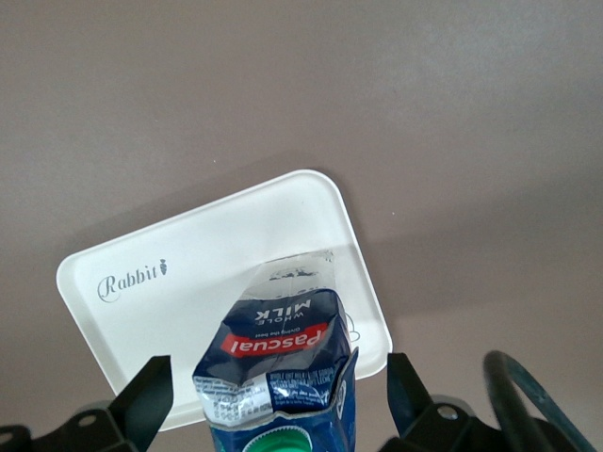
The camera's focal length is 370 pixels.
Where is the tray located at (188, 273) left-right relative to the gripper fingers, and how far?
10.1 cm to the left
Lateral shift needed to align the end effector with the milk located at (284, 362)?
0.2 cm to the right
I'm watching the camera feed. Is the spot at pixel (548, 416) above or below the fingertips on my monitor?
below
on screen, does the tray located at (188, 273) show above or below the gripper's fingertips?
above
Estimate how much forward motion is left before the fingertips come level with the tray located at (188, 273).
approximately 19.7 cm
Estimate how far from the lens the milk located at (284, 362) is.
approximately 16.5 cm
